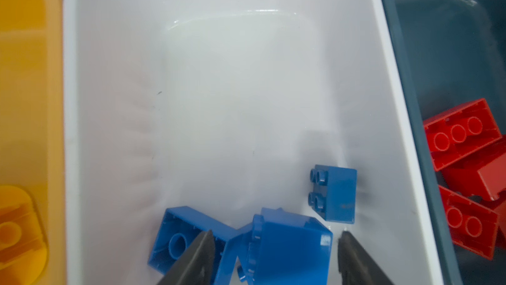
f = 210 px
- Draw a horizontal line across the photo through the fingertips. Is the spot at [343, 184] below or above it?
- In the photo, the spot at [343, 184] is above the fingertips.
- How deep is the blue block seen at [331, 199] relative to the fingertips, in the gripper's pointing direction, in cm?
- About 4 centimeters.
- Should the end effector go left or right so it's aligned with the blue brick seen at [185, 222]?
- The blue brick seen at [185, 222]? left.
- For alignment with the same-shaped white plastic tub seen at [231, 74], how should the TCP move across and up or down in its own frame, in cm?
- Go 3 centimeters left and 4 centimeters up.
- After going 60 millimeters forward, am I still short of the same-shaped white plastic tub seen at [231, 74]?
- Yep
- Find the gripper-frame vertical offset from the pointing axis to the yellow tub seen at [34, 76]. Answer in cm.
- It's 5 centimeters up in the gripper's frame.
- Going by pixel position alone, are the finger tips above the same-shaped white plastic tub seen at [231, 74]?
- Nope.
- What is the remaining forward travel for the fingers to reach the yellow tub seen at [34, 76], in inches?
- It's 4 inches.
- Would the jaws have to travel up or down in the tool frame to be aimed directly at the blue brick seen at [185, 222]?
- It's down in the gripper's frame.
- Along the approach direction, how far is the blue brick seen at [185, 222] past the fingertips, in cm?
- Approx. 3 centimeters.
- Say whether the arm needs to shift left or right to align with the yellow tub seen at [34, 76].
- From what I can see, left.
